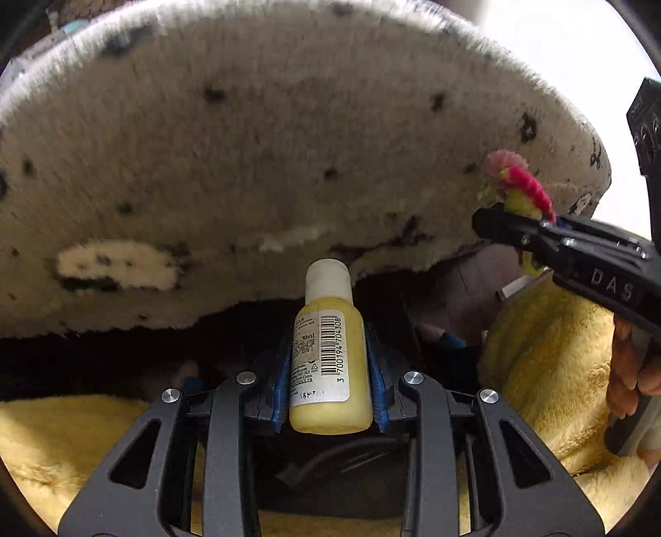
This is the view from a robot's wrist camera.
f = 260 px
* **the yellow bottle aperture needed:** 28 mm
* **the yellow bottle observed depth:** 78 mm
